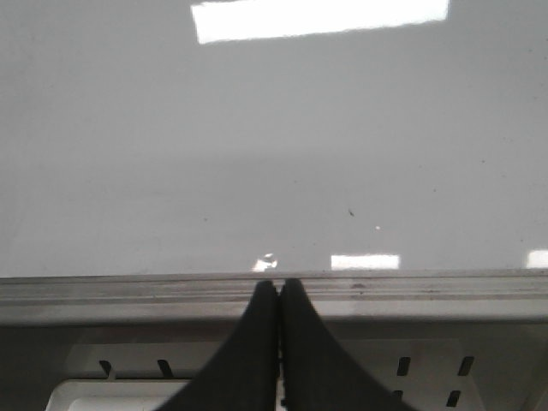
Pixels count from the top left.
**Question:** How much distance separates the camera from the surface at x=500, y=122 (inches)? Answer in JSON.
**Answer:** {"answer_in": 7.1}

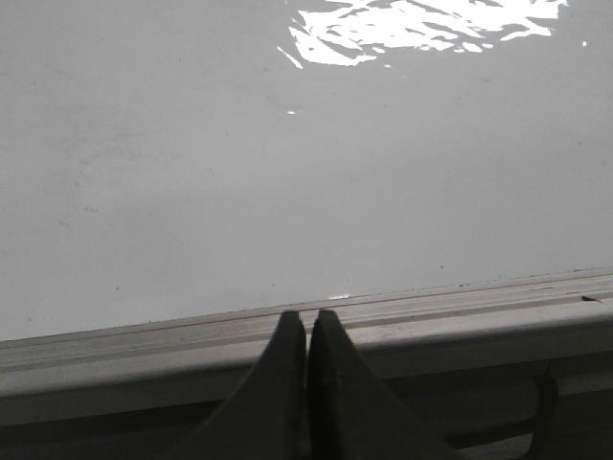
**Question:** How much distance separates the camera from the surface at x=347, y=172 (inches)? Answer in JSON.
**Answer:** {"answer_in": 7.3}

